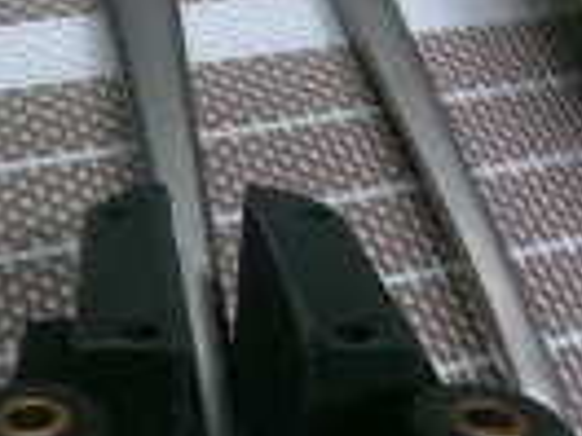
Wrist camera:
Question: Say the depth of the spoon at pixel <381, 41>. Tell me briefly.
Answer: Estimated at 5.6 inches.

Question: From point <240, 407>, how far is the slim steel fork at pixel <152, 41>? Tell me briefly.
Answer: Around 2.3 inches, point to point.

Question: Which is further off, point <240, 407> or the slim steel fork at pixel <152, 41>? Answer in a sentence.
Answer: I'd go with the slim steel fork at pixel <152, 41>.

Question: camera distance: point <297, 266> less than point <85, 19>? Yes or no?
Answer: yes

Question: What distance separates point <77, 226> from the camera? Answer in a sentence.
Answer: Its depth is about 4.6 inches.

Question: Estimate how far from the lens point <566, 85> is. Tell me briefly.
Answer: Approximately 5.9 inches.

